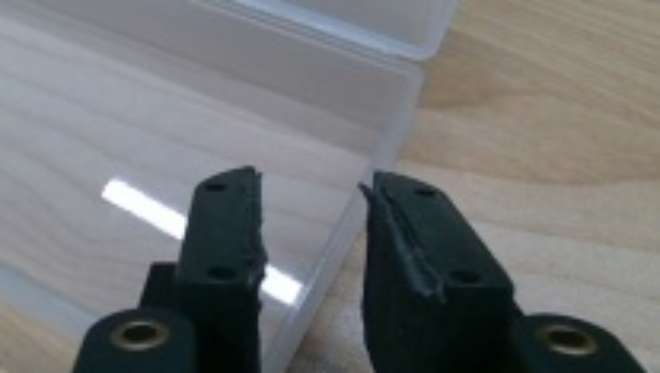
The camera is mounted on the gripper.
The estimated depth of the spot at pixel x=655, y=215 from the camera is 14.1 cm.
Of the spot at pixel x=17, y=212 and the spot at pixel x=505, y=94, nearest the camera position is the spot at pixel x=17, y=212.
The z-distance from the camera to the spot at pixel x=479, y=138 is 14.9 cm.
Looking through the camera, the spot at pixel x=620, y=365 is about 6.9 cm away.
